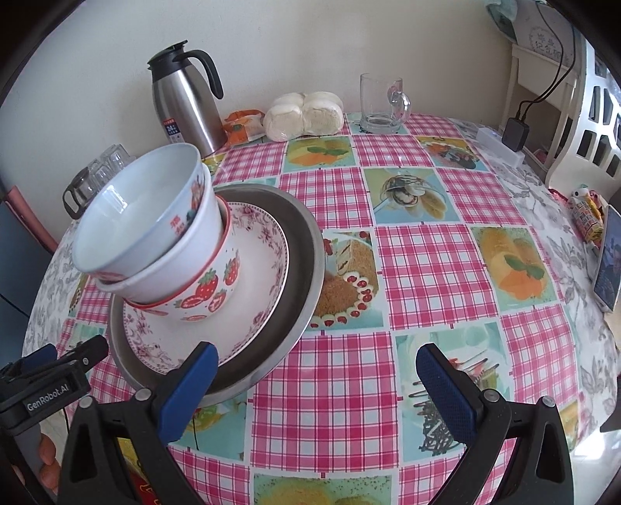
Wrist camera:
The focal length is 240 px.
Question: What is the distance between the camera and the flowered white bowl near [139, 206]?
1: 146 mm
2: 101 mm
Answer: 1

Question: Depth comparison between the strawberry bowl near [217, 287] and the floral plate near [268, 264]: which is farther?
1: the floral plate
2: the strawberry bowl
Answer: 1

Question: Checking: how far is the spot at [435, 190] from the flowered white bowl near [139, 206]?
1: 347 mm
2: 163 mm
3: 77 mm
Answer: 1

Question: Camera distance of the spot at [484, 237]?
1: 932 mm
2: 123 mm
3: 475 mm
4: 242 mm
Answer: 4

Question: dist the orange packet near [240, 128] to the strawberry bowl near [217, 287]?
1: 392 mm
2: 253 mm
Answer: 1

Question: Distance of the orange packet near [240, 128] from the lens?
1: 793 mm
2: 400 mm
3: 201 mm
Answer: 2

